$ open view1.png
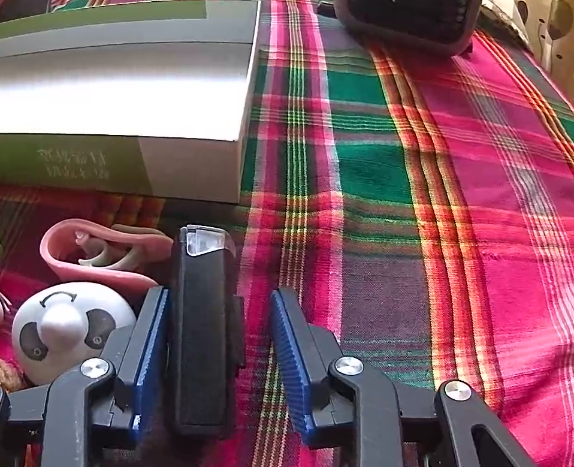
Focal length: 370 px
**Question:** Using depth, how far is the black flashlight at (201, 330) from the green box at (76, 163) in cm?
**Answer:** The actual distance between the black flashlight at (201, 330) and the green box at (76, 163) is close to 9.1 cm.

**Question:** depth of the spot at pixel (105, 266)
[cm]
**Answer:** The camera depth at the spot at pixel (105, 266) is 11.9 cm.

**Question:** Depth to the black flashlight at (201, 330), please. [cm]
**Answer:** As far as I can tell, the black flashlight at (201, 330) is 10.1 cm from the camera.

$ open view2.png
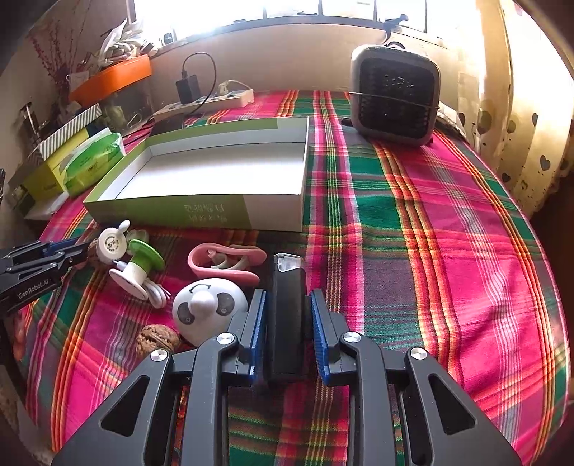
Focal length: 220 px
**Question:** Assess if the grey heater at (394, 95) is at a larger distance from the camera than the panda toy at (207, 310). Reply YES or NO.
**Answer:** YES

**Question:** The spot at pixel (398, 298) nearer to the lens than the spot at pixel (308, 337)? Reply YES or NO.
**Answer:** NO

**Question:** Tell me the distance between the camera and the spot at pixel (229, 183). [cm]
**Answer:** The range from the camera to the spot at pixel (229, 183) is 20.7 cm.

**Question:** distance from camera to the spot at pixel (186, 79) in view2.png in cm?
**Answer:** In camera coordinates, the spot at pixel (186, 79) in view2.png has a depth of 36.5 cm.

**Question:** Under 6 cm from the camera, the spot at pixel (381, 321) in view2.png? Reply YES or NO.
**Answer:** NO

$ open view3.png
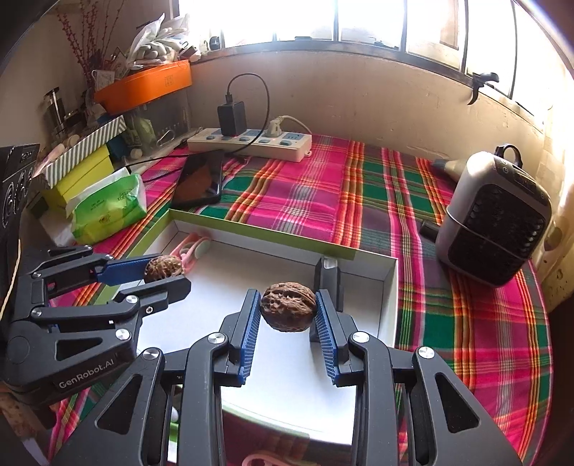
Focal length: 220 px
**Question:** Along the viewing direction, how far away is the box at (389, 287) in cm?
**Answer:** The distance between the lens and the box at (389, 287) is 16.8 cm.

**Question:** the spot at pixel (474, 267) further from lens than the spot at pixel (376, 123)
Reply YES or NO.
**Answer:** NO

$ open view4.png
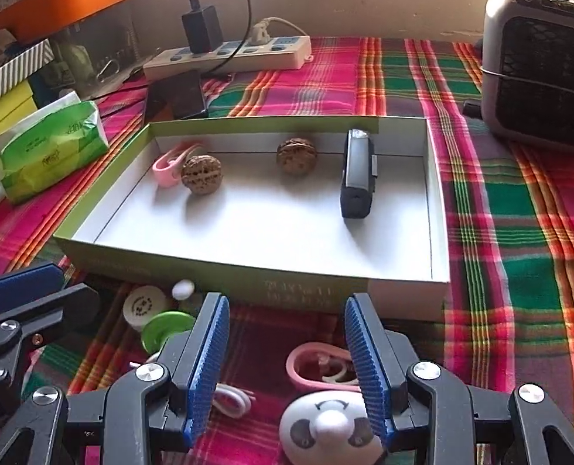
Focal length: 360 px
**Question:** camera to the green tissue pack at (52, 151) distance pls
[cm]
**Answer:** The green tissue pack at (52, 151) appears at a camera distance of 31.0 cm.

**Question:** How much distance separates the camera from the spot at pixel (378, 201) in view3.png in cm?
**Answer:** The spot at pixel (378, 201) in view3.png sits 27.9 cm from the camera.

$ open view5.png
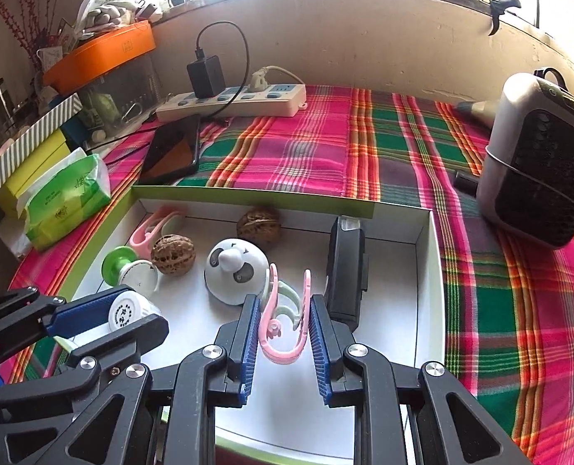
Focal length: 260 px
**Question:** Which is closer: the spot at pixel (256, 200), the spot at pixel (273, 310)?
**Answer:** Comparing the spot at pixel (256, 200) and the spot at pixel (273, 310), the smaller distance from the camera belongs to the spot at pixel (273, 310).

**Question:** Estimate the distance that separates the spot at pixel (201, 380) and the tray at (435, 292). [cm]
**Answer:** Going straight from the spot at pixel (201, 380) to the tray at (435, 292) covers 11.5 cm.

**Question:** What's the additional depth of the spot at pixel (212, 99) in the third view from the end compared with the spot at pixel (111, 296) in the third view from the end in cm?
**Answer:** The difference in camera distance, the spot at pixel (212, 99) in the third view from the end minus the spot at pixel (111, 296) in the third view from the end, is 31.3 cm.

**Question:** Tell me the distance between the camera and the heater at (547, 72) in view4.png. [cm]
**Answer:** Looking through the camera, the heater at (547, 72) in view4.png is about 20.5 cm away.

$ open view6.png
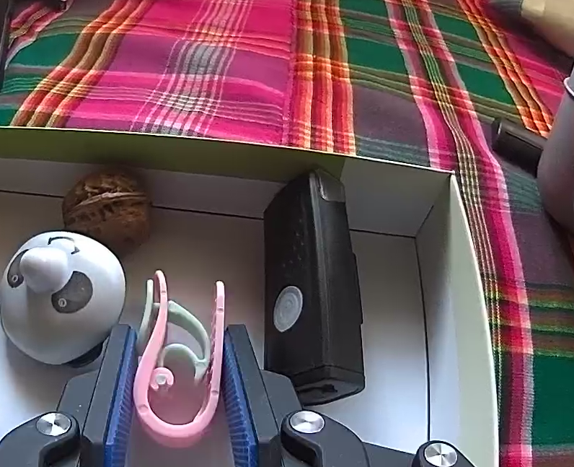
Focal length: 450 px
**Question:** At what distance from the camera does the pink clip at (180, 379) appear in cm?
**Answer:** In camera coordinates, the pink clip at (180, 379) has a depth of 11.0 cm.

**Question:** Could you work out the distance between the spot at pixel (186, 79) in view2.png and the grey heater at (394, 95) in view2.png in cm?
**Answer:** The segment joining the spot at pixel (186, 79) in view2.png and the grey heater at (394, 95) in view2.png has a length of 43.5 cm.

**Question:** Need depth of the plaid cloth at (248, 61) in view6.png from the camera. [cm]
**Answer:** The plaid cloth at (248, 61) in view6.png lies at roughly 22.3 cm from the camera.

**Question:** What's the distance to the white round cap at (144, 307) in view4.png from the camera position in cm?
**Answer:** The distance from the camera to the white round cap at (144, 307) in view4.png is 18.2 cm.

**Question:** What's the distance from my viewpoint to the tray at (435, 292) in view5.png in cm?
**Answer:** The tray at (435, 292) in view5.png has a depth from the camera of 11.5 cm.

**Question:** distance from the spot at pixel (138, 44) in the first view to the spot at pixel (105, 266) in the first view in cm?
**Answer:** Going straight from the spot at pixel (138, 44) in the first view to the spot at pixel (105, 266) in the first view covers 19.1 cm.

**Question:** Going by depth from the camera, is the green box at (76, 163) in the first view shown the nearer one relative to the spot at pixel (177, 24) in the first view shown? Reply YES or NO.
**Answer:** YES

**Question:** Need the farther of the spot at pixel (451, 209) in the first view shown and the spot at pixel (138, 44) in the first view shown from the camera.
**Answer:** In terms of distance to the camera, between the spot at pixel (451, 209) in the first view shown and the spot at pixel (138, 44) in the first view shown the larger belongs to the spot at pixel (138, 44) in the first view shown.

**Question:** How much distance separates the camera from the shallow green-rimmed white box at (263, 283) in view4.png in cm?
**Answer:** The camera sees the shallow green-rimmed white box at (263, 283) in view4.png at a depth of 17.7 cm.

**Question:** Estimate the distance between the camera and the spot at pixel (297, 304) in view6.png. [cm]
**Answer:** The distance from the camera to the spot at pixel (297, 304) in view6.png is 12.0 cm.

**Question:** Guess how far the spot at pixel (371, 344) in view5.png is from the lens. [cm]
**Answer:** The spot at pixel (371, 344) in view5.png sits 12.7 cm from the camera.

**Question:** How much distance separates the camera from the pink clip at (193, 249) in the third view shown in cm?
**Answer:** The photo places the pink clip at (193, 249) in the third view shown at a depth of 20.7 cm.

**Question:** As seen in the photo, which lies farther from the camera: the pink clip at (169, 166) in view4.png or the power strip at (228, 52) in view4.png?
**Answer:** Of the pink clip at (169, 166) in view4.png and the power strip at (228, 52) in view4.png, the one sitting further away is the power strip.

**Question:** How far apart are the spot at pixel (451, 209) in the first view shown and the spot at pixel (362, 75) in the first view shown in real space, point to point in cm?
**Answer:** The estimated distance from the spot at pixel (362, 75) in the first view shown to the spot at pixel (451, 209) in the first view shown is 11.5 cm.

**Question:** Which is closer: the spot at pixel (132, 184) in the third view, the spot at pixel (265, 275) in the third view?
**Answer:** Of the spot at pixel (132, 184) in the third view and the spot at pixel (265, 275) in the third view, the one in front from the camera's view is the spot at pixel (265, 275) in the third view.

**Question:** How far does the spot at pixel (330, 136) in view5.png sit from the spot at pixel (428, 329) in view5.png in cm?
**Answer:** From the spot at pixel (428, 329) in view5.png to the spot at pixel (330, 136) in view5.png it is 22.7 cm.

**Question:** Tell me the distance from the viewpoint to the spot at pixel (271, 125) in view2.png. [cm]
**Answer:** The camera sees the spot at pixel (271, 125) in view2.png at a depth of 23.6 cm.

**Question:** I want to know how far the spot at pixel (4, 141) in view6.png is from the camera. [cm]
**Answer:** From where the picture was taken, the spot at pixel (4, 141) in view6.png is about 13.0 cm away.

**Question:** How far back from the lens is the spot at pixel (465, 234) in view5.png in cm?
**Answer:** The camera's distance to the spot at pixel (465, 234) in view5.png comes out to 16.7 cm.

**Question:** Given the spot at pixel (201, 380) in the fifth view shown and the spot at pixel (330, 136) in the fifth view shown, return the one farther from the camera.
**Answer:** Comparing the spot at pixel (330, 136) in the fifth view shown and the spot at pixel (201, 380) in the fifth view shown, the more distant object is the spot at pixel (330, 136) in the fifth view shown.

